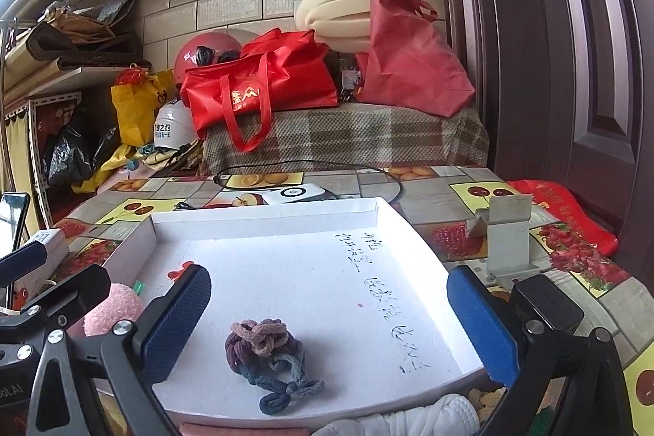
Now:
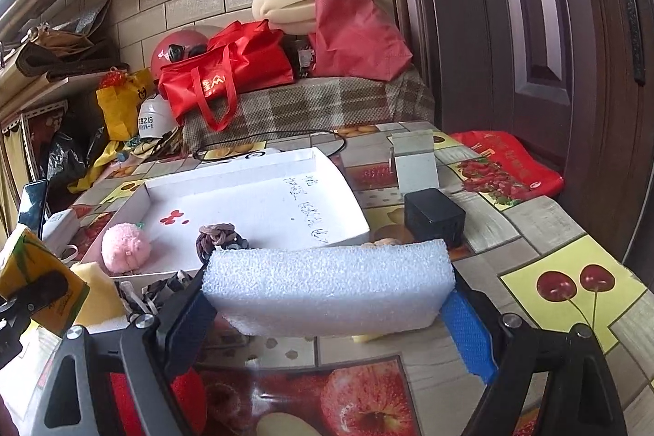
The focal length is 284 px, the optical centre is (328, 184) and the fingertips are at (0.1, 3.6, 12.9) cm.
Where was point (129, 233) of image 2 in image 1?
[124, 304]
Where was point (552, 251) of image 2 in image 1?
[646, 347]
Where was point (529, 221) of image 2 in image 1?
[624, 311]
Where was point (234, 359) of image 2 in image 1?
out of view
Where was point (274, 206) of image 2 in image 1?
[331, 281]
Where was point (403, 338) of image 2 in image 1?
out of view
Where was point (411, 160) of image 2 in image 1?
[504, 230]
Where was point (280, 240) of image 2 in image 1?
[349, 341]
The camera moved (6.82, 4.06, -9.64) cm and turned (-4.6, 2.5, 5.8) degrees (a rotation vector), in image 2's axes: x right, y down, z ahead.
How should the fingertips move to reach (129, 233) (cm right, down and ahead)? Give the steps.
Same point in image 1: (124, 304)
Lens distortion: too large to triangulate
Depth ~ 25.2 cm
Right of the camera ~ -21.9 cm
Down from the camera ~ 5.3 cm
From the fingertips = (right, down, depth) - fingertips = (-21.9, 5.3, 25.2) - (0.1, 3.6, 12.9) = (-22.0, 1.7, 12.3) cm
Between the fingers? no
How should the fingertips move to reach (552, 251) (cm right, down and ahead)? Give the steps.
Same point in image 1: (646, 347)
Lens distortion: too large to triangulate
Depth ~ 20.0 cm
Right of the camera ~ 21.3 cm
Down from the camera ~ 6.4 cm
From the fingertips = (right, down, depth) - fingertips = (21.3, 6.4, 20.0) - (0.1, 3.6, 12.9) = (21.2, 2.8, 7.1) cm
Between the fingers? no
